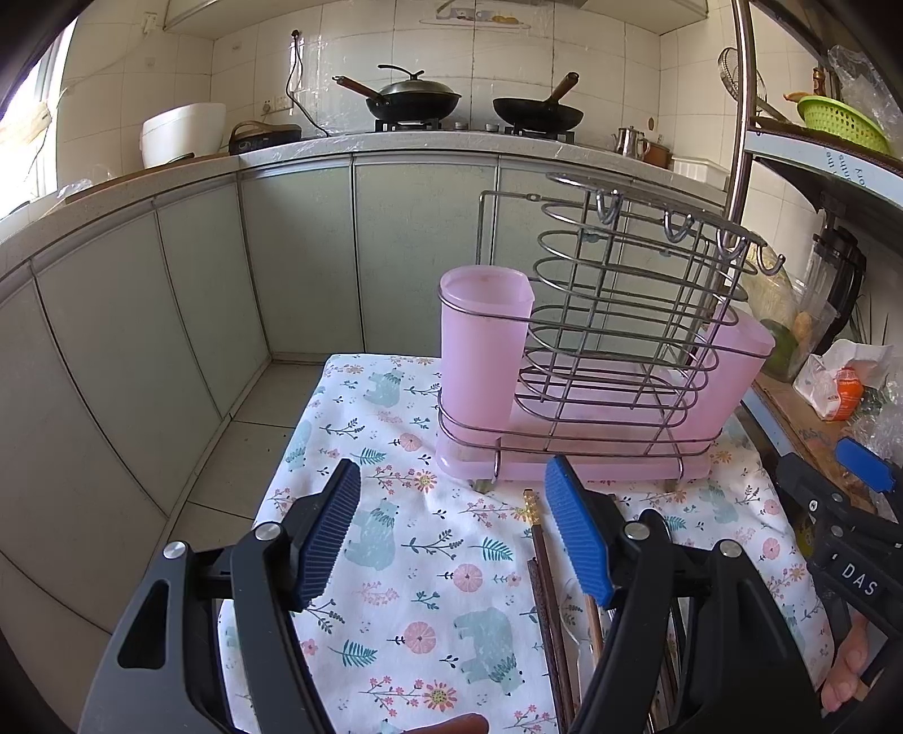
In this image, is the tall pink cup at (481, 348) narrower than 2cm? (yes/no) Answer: No
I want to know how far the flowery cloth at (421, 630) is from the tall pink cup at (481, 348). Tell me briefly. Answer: Best guess: 19.0cm.
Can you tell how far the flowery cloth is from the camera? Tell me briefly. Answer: About 18.0cm from the camera.
